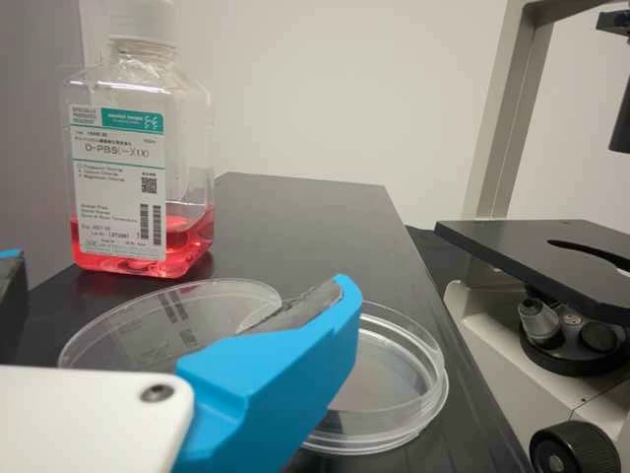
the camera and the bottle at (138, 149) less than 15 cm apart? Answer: no
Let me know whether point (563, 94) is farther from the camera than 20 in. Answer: yes
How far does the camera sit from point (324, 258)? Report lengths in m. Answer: approx. 0.341 m
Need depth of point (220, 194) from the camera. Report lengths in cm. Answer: approx. 52.1 cm
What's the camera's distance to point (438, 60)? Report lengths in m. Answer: approx. 1.032 m
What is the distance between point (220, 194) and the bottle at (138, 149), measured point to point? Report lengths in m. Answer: approx. 0.269 m
